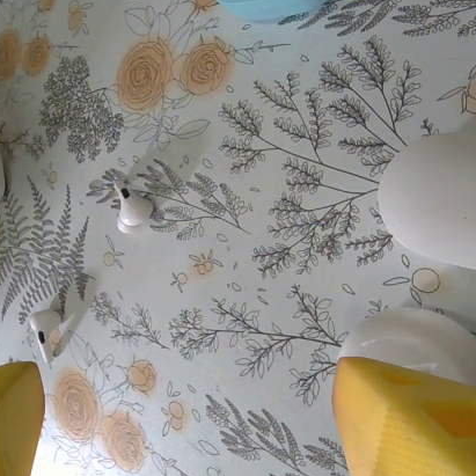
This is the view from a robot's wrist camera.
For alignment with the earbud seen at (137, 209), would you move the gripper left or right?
Should be left.
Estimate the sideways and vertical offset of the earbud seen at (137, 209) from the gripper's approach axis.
Move the gripper 2.3 cm to the left and 2.6 cm down.
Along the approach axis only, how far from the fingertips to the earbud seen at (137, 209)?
Looks like 14.0 cm.
